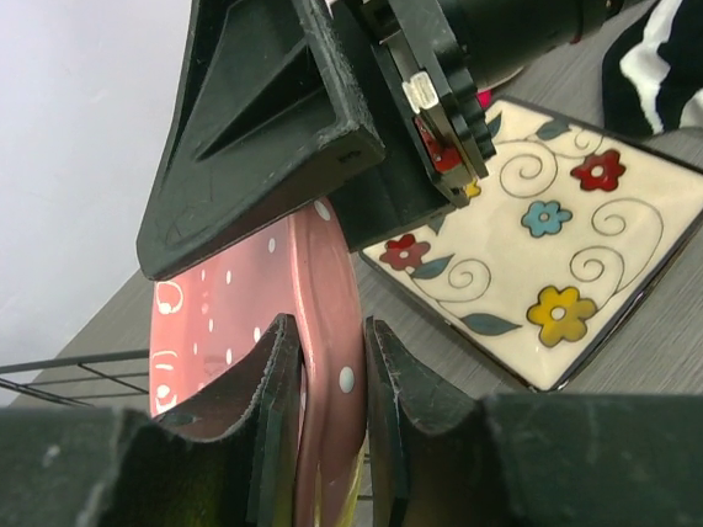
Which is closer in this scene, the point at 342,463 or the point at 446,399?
the point at 446,399

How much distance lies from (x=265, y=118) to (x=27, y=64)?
0.49m

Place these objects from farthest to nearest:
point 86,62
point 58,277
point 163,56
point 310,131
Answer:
point 58,277 → point 163,56 → point 86,62 → point 310,131

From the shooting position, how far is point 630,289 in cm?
34.3

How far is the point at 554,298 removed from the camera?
367 millimetres

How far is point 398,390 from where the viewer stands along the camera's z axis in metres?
0.09

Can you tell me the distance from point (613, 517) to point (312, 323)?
0.304ft

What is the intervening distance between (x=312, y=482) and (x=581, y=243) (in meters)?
0.33

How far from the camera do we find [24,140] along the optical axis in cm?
50.1

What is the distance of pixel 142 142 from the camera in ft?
1.90

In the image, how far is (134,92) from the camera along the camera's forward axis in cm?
54.5

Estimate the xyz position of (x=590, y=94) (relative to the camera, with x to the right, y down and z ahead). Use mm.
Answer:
(240, -170, 486)

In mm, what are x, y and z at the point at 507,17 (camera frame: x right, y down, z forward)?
(41, -65, 127)

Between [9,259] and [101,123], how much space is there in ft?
0.63

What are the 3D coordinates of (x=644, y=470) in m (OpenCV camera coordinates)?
(0.019, 0.014, 0.032)

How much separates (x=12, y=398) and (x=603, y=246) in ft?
2.41

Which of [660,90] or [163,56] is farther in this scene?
[163,56]

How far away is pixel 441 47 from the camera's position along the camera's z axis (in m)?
0.11

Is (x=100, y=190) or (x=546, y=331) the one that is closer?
(x=546, y=331)

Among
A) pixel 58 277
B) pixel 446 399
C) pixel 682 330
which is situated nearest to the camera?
pixel 446 399

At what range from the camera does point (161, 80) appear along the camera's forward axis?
0.56m

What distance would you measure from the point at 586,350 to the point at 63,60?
55.3cm

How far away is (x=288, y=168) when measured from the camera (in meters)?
0.10
